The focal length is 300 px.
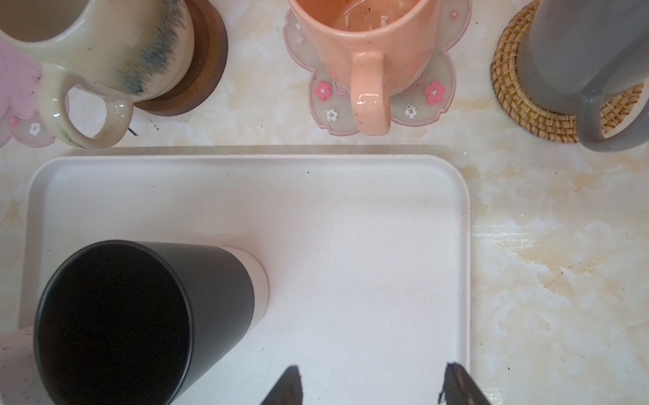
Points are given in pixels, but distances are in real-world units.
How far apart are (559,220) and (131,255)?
0.280m

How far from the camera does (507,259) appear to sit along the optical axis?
0.208 meters

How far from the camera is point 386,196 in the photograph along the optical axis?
234 millimetres

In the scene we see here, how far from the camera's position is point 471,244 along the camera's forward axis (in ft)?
0.708

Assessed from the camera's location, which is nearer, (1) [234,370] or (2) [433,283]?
(2) [433,283]

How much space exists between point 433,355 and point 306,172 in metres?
0.166

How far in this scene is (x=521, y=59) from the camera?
205 millimetres

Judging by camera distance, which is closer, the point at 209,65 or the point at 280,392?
the point at 280,392

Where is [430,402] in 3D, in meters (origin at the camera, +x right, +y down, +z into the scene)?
(0.079, 0.140, 0.213)

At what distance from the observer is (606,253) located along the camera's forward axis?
0.621 feet

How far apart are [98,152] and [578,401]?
43.7cm

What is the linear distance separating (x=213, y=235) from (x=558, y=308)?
0.903 ft

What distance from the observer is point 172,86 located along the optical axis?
0.265m

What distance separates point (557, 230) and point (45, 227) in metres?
0.434

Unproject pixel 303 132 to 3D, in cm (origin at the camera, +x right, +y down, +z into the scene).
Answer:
(-1.5, -5.4, 26.0)

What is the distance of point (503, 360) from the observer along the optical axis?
20.3cm

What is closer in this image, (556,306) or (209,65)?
(556,306)

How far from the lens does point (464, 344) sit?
0.204 meters

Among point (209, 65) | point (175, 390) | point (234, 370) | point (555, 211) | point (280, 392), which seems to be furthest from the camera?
point (209, 65)

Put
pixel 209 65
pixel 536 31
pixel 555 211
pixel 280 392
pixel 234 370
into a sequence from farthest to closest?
pixel 209 65 > pixel 234 370 > pixel 555 211 > pixel 536 31 > pixel 280 392

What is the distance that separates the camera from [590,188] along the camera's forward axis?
0.196 m

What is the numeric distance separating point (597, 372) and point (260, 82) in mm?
334

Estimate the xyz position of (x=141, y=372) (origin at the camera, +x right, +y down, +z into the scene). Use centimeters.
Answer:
(-10.7, 9.5, 19.9)
